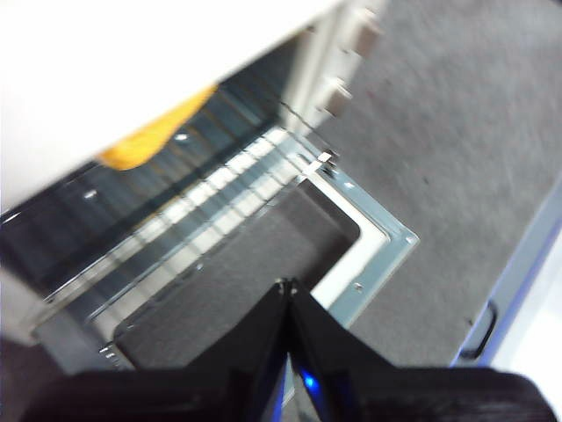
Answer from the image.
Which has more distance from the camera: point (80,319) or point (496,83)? Point (496,83)
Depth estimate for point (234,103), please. 44.5 cm
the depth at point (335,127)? 48.6 cm
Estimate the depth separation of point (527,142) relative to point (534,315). 10.9 cm
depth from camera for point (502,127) 55.0 cm
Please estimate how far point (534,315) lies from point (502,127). 25.6 cm
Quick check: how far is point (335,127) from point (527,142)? 27.5 cm
